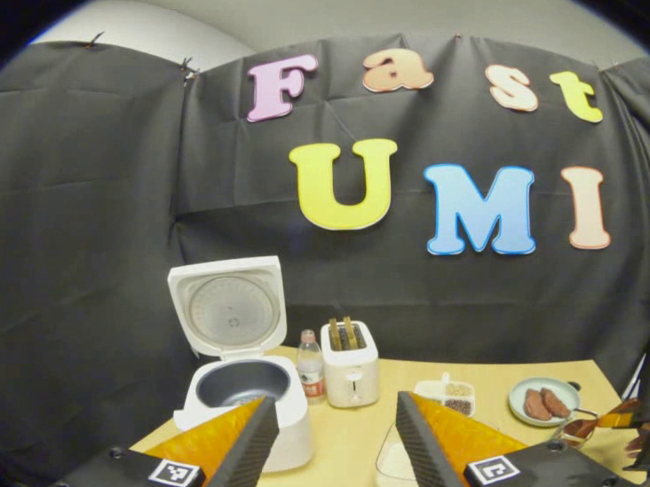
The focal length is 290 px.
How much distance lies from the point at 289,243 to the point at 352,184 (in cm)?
31.3

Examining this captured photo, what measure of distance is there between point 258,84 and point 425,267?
41.44 inches

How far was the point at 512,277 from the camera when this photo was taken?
2.520 feet

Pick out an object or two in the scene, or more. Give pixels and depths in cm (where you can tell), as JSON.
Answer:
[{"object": "small bottle", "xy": [310, 365], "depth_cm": 62.7}, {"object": "white rice cooker", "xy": [244, 396]}, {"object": "white toaster", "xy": [350, 359], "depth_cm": 59.6}]

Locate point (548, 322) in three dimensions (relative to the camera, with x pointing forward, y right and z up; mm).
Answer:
(721, 776, -284)

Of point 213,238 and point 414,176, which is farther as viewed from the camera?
point 213,238

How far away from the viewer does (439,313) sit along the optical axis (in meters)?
0.864

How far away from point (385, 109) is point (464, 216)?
1.581ft

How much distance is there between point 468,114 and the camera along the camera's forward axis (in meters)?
0.757

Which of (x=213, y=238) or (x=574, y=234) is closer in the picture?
(x=574, y=234)

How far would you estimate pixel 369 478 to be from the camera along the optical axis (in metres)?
0.350

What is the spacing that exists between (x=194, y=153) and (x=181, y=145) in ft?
0.349

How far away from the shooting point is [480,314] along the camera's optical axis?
0.816 m

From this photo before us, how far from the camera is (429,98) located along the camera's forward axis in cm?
79.6

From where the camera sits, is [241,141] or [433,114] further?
[241,141]

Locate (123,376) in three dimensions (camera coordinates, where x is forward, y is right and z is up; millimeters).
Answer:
(709, -727, -503)

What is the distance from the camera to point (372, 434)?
1.608 feet

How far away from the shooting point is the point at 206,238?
1068mm
